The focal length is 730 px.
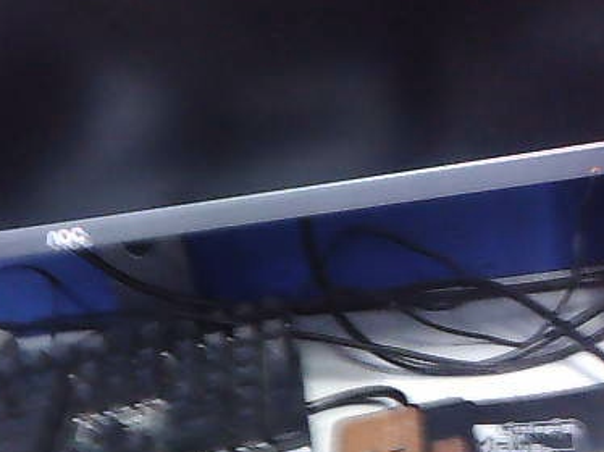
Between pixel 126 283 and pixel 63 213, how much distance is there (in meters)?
0.114

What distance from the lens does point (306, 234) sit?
1.737ft

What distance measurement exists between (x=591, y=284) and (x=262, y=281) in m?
0.233

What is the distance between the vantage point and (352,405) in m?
0.443

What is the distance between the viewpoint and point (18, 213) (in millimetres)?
415

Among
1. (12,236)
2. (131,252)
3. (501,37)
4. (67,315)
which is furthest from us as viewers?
(67,315)

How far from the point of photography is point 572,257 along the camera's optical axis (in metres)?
0.535

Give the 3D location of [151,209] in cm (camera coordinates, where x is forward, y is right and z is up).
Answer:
(40.5, -8.4, 0.9)

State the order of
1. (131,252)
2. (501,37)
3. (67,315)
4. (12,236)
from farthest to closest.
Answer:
(67,315) → (131,252) → (12,236) → (501,37)

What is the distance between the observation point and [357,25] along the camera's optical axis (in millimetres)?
360

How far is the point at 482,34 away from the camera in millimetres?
358

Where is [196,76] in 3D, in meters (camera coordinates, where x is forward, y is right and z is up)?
(0.375, -0.054, 0.076)

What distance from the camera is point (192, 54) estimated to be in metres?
0.370

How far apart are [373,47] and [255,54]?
0.058 m

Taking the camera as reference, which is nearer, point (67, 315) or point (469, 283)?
point (469, 283)

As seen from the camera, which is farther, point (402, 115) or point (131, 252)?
point (131, 252)

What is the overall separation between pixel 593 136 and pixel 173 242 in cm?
27.6

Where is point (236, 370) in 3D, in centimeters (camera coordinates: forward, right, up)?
(41.5, -3.7, -8.2)

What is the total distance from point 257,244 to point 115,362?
0.143 metres

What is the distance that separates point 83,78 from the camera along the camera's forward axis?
38.0 cm

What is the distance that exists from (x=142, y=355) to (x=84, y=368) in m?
0.037

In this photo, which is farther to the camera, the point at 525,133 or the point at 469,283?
the point at 469,283

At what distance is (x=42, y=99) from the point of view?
38.7cm
